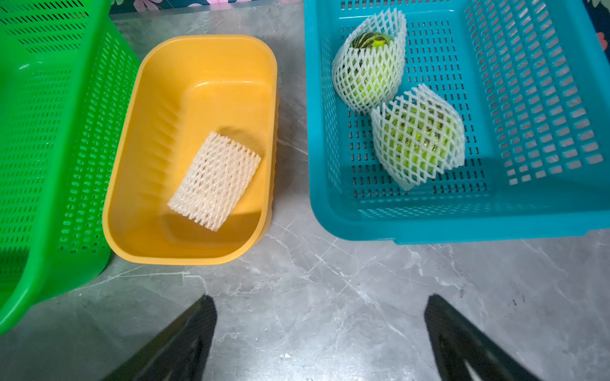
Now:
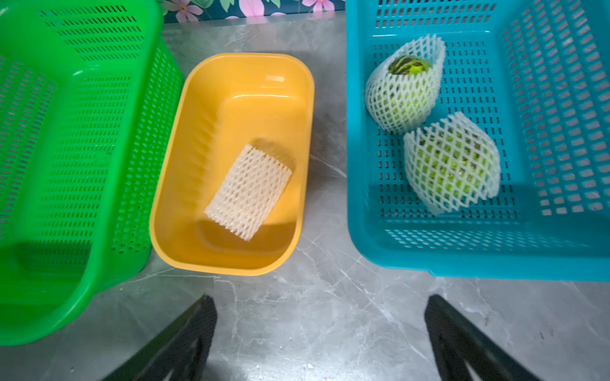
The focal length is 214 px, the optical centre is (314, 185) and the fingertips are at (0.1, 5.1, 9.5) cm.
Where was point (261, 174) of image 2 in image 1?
[226, 161]
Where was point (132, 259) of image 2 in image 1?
[89, 260]
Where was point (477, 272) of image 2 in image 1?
[444, 237]
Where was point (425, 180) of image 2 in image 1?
[393, 154]
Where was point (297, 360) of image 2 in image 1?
[274, 350]
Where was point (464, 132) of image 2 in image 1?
[427, 103]
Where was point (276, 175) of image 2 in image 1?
[243, 161]
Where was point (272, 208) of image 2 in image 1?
[240, 196]
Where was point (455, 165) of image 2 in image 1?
[420, 136]
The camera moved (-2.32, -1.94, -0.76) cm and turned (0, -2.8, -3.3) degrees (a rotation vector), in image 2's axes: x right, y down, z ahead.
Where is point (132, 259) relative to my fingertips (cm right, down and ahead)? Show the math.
Match in image 1: (89, 260)
Lens distortion: small
With the camera's turn undone = (89, 260) rotated by (0, 2.8, 3.3) degrees = (106, 244)
Disparity in x = 106 − 132 = -26 px
Pixels from centre = 106 − 314 = -208 px
Depth = (focal length × move right − pixels from centre × move ahead) / disparity = (214 × (-2.32) − (-208) × (-0.76)) / (-26) = (-496.48 − 158.08) / (-26) = -654.56 / (-26) = 25.2 cm
Right of the camera ≈ -21.5 cm
Down from the camera ≈ 8.2 cm
Offset = (right, down, depth) − fingertips = (-21.5, 8.2, 25.2) − (0.1, 5.1, 9.5) = (-21.6, 3.1, 15.7) cm
Between the fingers? no
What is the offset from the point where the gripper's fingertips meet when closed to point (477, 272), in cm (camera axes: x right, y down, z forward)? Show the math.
Match in image 1: (444, 237)
Lens distortion: small, but non-square pixels can throw off triangulation
Depth ≈ 15.9 cm
Right of the camera ≈ 12.1 cm
Down from the camera ≈ 6.0 cm
Offset = (right, down, depth) − fingertips = (12.1, 6.0, 15.9) − (0.1, 5.1, 9.5) = (12.0, 0.9, 6.4) cm
Between the fingers? no
